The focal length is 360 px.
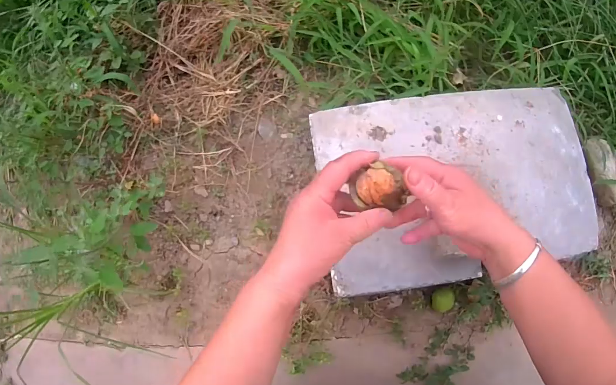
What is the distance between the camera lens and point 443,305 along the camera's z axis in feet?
1.917

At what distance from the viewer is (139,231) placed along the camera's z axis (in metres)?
0.535

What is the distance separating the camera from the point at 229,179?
0.708m

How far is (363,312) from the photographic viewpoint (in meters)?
0.622

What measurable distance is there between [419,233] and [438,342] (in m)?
0.358

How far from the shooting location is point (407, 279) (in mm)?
436

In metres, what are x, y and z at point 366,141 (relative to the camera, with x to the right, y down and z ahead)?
(0.080, -0.069, 0.480)

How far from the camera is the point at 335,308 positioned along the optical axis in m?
0.631

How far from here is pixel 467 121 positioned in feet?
1.531

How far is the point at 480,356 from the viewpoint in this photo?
0.572m

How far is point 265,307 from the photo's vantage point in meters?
0.269

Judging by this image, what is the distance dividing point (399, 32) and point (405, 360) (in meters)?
0.581

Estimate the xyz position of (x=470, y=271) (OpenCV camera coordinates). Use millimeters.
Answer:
(217, 97, 427)

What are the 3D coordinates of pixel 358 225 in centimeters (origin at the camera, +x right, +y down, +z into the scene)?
(4.2, 2.7, 29.0)

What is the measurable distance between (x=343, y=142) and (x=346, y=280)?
18.3 cm

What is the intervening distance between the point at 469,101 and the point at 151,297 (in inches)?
26.61
